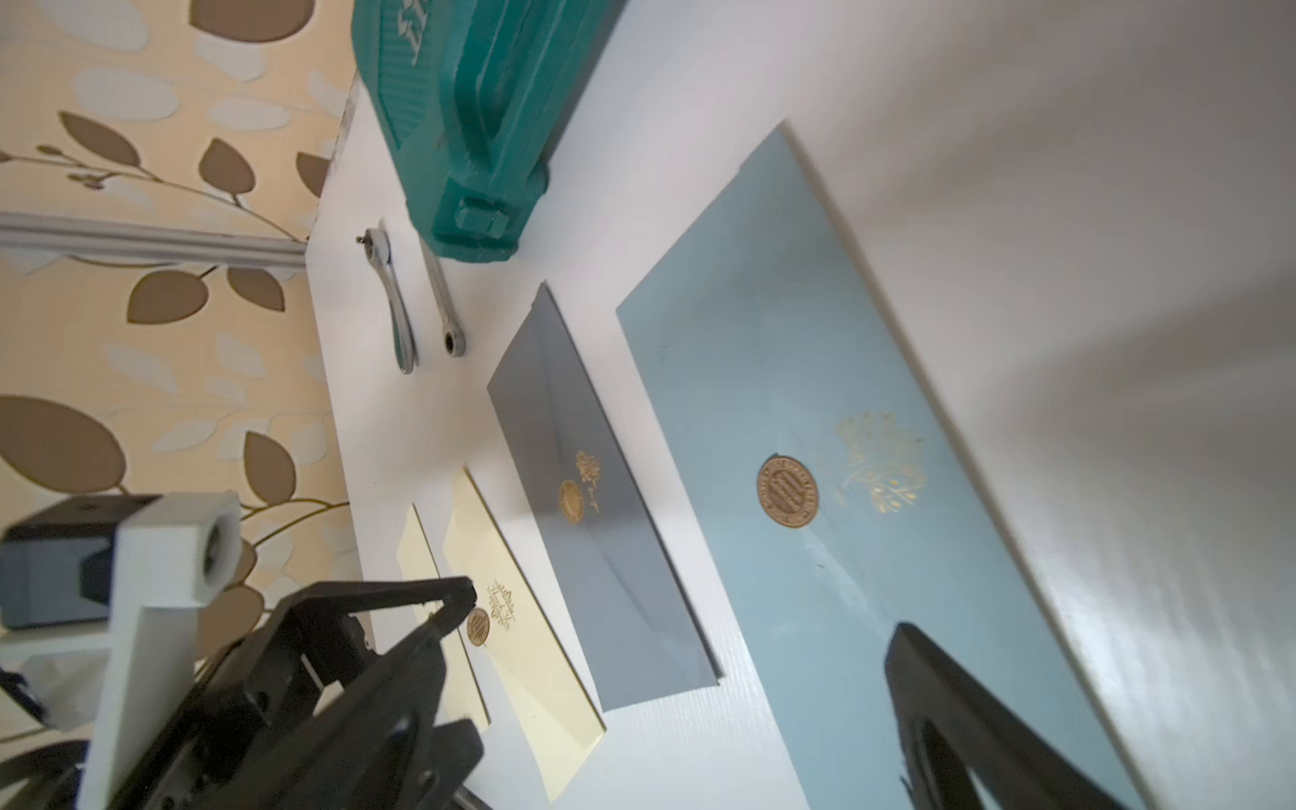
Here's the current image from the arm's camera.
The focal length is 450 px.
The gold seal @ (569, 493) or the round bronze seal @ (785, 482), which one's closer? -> round bronze seal
